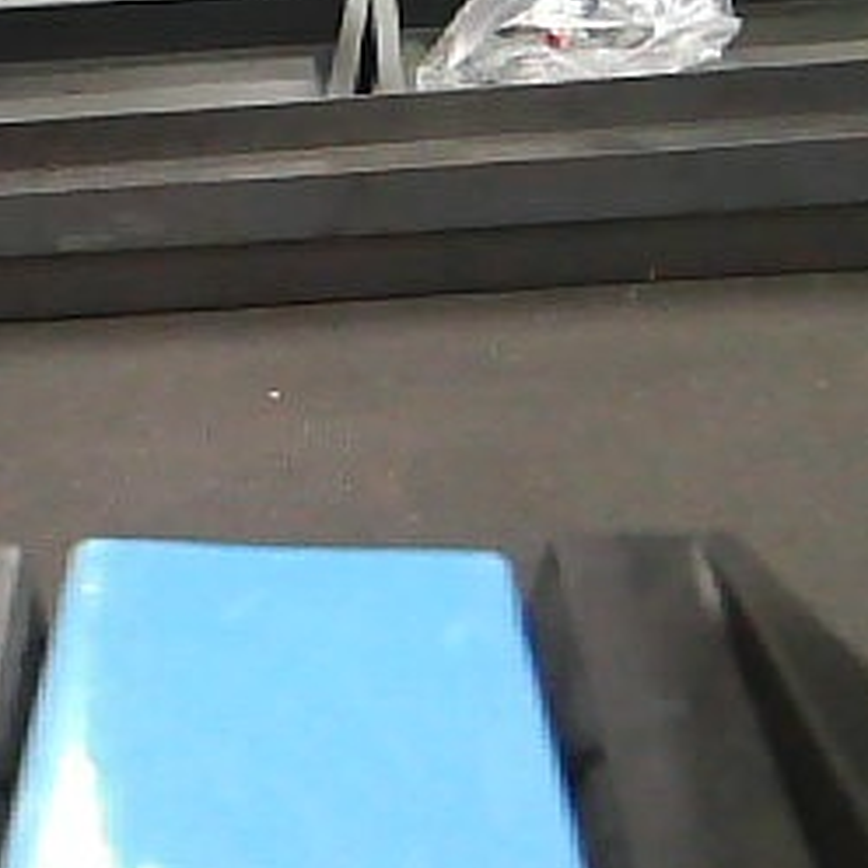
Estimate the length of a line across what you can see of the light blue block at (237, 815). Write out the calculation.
True span ≈ 2.7 cm
Endpoints: (12, 815), (575, 815)
Span in pixels = 575 - 12 = 563 px
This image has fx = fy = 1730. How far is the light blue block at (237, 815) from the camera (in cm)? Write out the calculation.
Distance from the camera = focal length · true span / span in pixels = 1730 · 2.7 / 563 = 8.3 cm
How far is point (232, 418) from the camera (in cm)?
81.7
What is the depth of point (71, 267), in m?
0.939
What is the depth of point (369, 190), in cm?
90.9
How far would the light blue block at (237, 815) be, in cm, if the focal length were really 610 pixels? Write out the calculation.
Distance from the camera = focal length · true span / span in pixels = 610 · 2.7 / 563 = 2.9 cm
